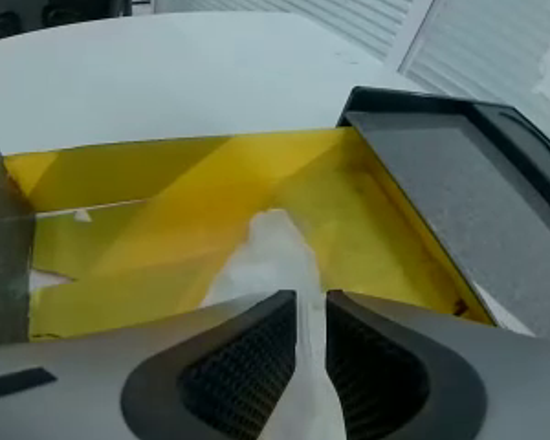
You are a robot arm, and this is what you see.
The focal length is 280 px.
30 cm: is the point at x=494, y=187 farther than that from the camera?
No
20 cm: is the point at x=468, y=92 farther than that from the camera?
Yes
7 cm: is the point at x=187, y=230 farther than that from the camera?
Yes
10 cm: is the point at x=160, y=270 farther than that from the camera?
Yes
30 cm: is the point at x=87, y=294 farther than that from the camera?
No
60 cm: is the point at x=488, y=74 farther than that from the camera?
No
